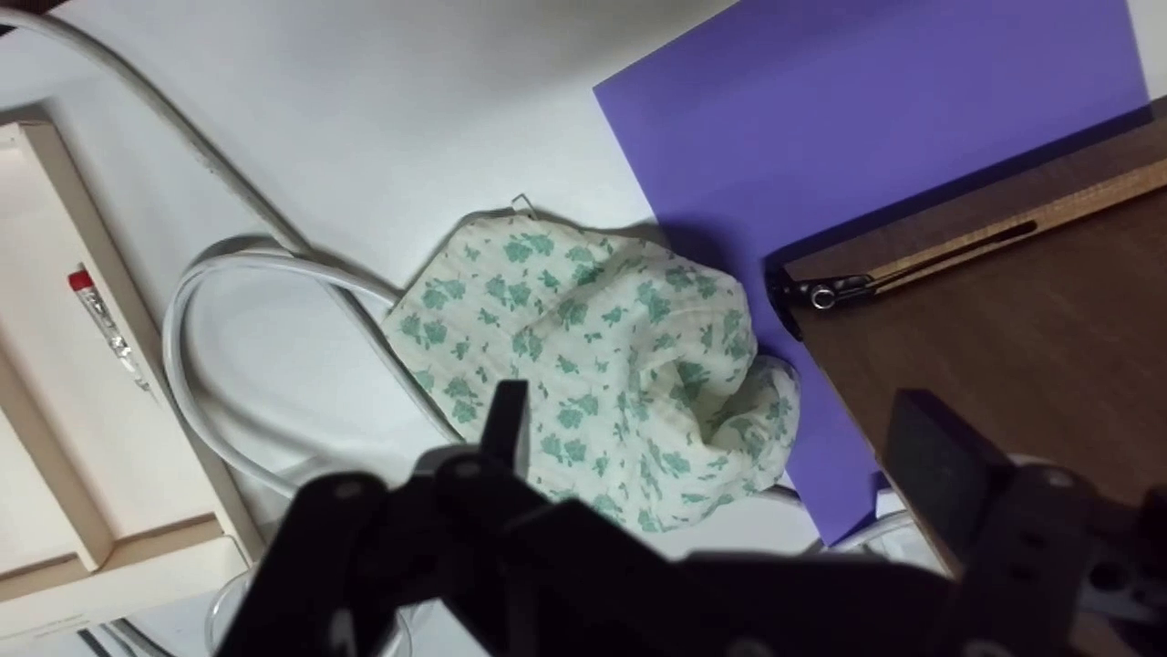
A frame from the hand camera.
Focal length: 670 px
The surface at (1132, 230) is 0.053 m above the table.
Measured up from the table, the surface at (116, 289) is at 0.015 m.
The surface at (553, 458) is 0.036 m above the table.
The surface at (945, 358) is 0.085 m above the table.
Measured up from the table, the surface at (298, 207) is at 0.000 m.
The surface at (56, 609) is 0.033 m above the table.
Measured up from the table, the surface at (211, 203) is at 0.000 m.
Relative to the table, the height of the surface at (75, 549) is 0.030 m.
